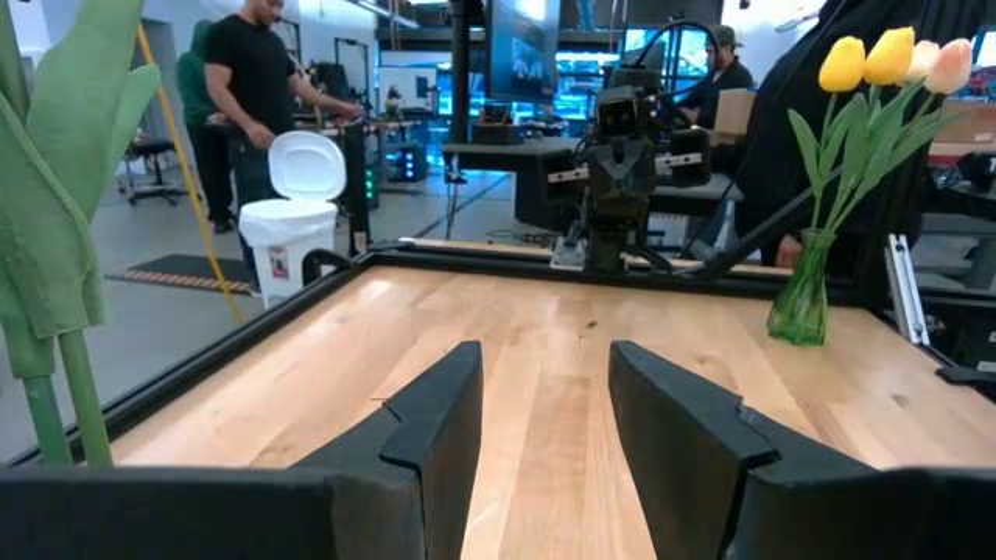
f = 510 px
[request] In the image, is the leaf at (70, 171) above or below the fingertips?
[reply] Above.
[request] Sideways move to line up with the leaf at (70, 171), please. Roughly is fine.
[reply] Left: 110 mm.
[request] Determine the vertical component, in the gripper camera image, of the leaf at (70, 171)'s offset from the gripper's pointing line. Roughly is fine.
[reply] Up: 41 mm.
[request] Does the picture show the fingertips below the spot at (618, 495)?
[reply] No.
